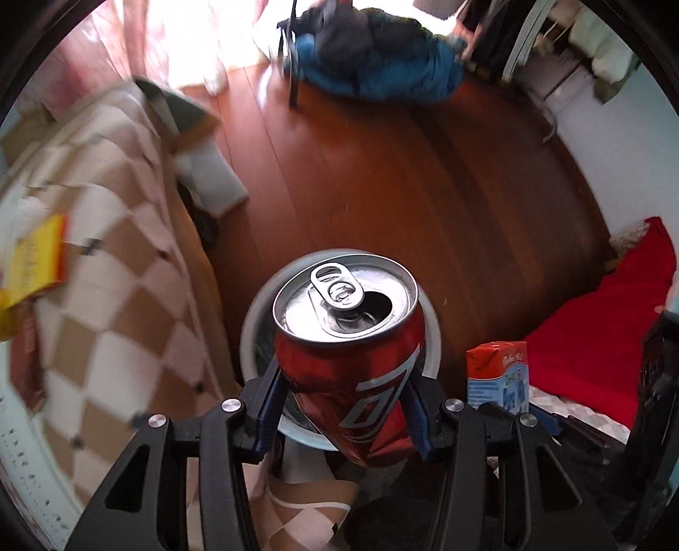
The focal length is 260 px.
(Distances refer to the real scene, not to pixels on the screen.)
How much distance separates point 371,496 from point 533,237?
95.7 cm

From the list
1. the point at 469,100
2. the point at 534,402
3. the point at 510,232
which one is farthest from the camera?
the point at 469,100

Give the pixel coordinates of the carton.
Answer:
[499, 377]

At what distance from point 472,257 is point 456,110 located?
0.666 m

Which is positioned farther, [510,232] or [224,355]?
[510,232]

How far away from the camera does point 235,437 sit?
0.212 ft

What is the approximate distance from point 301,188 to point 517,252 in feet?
2.317

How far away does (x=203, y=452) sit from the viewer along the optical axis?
0.170ft

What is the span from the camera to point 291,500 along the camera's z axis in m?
0.227

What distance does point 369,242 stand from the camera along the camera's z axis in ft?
2.059

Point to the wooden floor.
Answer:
(403,178)

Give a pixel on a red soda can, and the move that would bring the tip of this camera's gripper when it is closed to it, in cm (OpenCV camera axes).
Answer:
[352,365], offset (0.4, -1.0, -5.1)

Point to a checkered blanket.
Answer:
(106,263)

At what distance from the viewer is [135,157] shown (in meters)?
0.167

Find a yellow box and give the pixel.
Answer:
(38, 263)

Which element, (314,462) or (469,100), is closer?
(314,462)

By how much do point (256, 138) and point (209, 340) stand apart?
631mm

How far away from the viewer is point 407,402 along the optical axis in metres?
0.090

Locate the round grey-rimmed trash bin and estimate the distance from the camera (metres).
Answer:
(431, 335), 0.323 metres

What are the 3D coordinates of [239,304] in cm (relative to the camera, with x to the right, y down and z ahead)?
(-22.4, 3.7, 54.5)

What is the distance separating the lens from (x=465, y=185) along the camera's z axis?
73.0 cm

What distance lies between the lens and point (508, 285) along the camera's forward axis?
689mm

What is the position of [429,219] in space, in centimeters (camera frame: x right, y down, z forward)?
(24.2, -18.8, 67.4)
